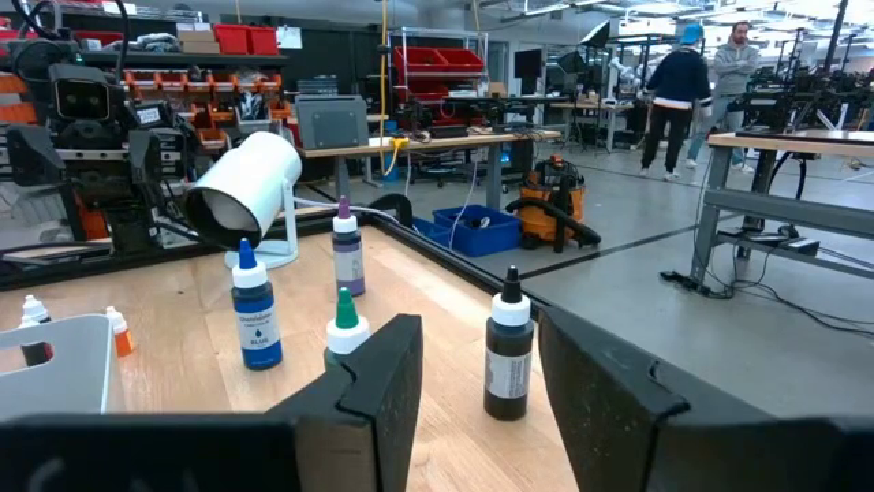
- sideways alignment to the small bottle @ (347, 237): Left by 11.6cm.
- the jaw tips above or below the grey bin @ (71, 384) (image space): Above.
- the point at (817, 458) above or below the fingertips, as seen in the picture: Below.
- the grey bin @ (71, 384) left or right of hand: Left.
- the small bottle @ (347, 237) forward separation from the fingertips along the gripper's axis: 38.0cm.
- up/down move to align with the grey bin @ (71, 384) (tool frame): Down by 15.5cm.
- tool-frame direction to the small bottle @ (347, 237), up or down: Down.
